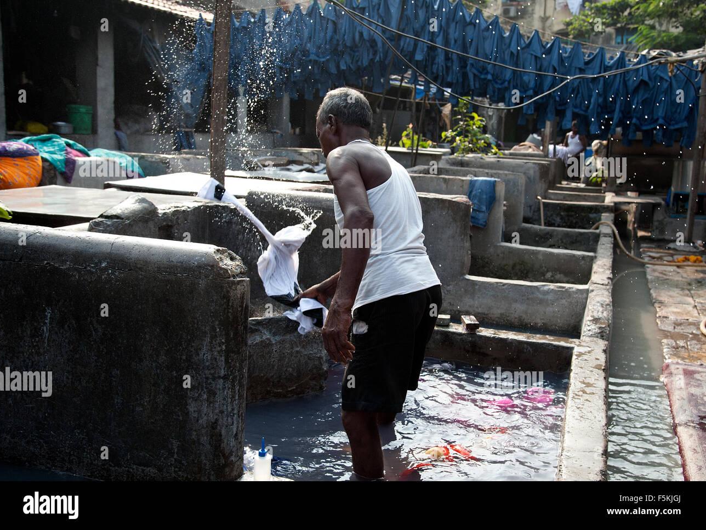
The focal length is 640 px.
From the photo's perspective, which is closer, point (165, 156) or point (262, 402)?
point (262, 402)

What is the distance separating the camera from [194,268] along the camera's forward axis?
2.33 metres

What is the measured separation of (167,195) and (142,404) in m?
3.37

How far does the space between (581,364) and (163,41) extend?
1227 centimetres

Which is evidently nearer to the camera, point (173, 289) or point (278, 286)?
point (173, 289)

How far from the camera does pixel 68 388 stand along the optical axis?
2545mm

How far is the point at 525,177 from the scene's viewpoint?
1115cm

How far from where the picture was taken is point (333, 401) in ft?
14.4

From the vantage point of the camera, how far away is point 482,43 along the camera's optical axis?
397 inches

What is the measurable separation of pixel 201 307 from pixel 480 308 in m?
4.45

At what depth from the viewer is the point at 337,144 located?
287cm

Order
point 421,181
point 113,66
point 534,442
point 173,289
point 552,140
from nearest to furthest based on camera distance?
point 173,289, point 534,442, point 421,181, point 113,66, point 552,140

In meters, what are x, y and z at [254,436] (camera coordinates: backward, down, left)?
(-3.73, 1.00, 0.58)

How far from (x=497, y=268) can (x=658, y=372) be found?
8.82ft

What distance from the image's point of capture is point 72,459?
102 inches

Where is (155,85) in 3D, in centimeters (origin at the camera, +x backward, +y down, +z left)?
(-1427, -402, 443)

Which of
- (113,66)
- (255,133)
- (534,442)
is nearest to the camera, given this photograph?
(534,442)

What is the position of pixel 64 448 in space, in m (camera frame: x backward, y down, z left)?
(-2.59, 0.75, 1.17)

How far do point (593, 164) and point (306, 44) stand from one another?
32.1ft

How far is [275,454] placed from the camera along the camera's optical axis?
3517 mm

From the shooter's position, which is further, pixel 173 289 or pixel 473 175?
pixel 473 175

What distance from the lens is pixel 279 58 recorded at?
35.2ft

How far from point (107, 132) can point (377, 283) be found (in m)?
11.4
